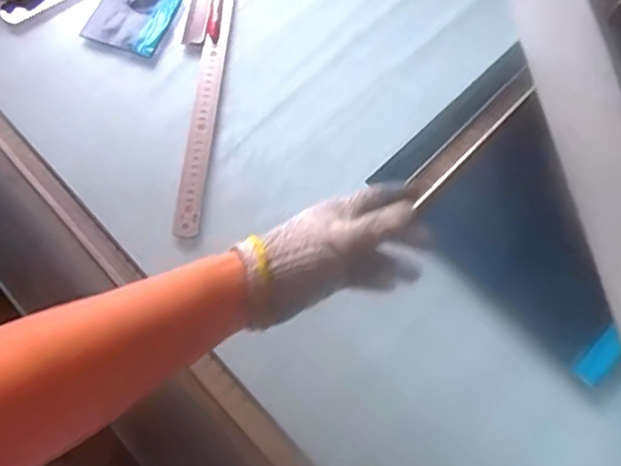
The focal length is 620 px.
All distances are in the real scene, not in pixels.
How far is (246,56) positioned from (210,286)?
40.9 centimetres

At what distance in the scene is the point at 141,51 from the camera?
726 millimetres

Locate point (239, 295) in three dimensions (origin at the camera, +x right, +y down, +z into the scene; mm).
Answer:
(-48, 40, 412)

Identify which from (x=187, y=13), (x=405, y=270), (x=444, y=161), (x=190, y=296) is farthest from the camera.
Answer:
(x=187, y=13)

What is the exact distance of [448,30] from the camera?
0.758 m

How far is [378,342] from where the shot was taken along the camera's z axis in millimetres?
624

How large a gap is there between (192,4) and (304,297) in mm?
476

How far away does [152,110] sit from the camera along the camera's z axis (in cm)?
70.0

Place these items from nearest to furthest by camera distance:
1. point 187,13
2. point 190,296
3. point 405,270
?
point 190,296 < point 405,270 < point 187,13

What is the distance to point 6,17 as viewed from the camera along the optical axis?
0.748 metres

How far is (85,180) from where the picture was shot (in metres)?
0.687

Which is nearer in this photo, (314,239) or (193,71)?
(314,239)

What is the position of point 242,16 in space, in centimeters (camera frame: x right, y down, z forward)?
(-8.5, -26.9, 74.3)

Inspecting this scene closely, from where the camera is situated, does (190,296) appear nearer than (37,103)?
Yes

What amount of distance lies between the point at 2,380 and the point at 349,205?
255 millimetres

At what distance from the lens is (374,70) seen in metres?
0.745

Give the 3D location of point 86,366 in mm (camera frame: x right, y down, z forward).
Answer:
(-139, 81, 388)

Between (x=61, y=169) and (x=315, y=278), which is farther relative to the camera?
(x=61, y=169)

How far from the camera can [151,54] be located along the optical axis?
0.728 metres

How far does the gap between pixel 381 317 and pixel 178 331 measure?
0.864 ft

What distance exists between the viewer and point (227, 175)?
2.237 feet

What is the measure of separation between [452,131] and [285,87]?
201mm

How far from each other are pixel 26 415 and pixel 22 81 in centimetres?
47.9
